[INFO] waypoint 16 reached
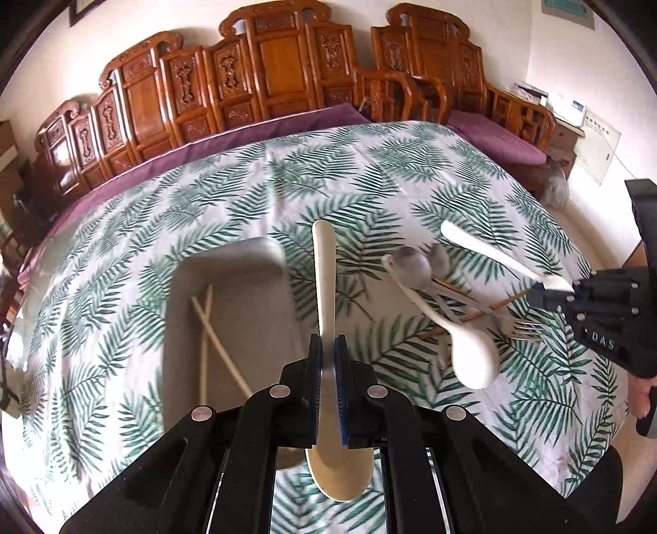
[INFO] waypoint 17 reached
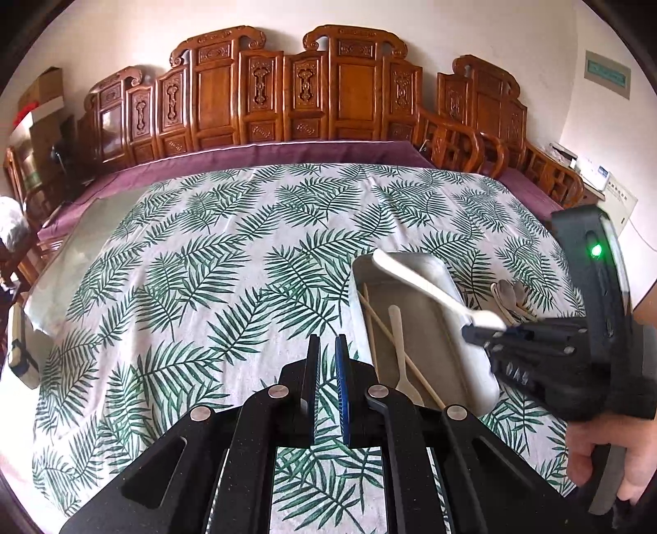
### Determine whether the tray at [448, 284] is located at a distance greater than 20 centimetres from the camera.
Yes

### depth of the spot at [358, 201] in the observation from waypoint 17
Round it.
49 centimetres

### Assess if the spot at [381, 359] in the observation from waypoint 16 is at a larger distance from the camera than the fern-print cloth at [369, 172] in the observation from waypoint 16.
No

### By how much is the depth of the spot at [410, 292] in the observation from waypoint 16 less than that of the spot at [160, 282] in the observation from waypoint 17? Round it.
7 centimetres

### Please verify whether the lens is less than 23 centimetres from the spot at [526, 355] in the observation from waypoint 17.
Yes

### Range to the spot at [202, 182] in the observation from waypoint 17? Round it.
55 centimetres

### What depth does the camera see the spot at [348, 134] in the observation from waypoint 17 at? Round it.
112 centimetres

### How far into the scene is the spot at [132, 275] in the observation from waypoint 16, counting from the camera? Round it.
31 centimetres

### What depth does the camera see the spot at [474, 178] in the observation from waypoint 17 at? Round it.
65 centimetres

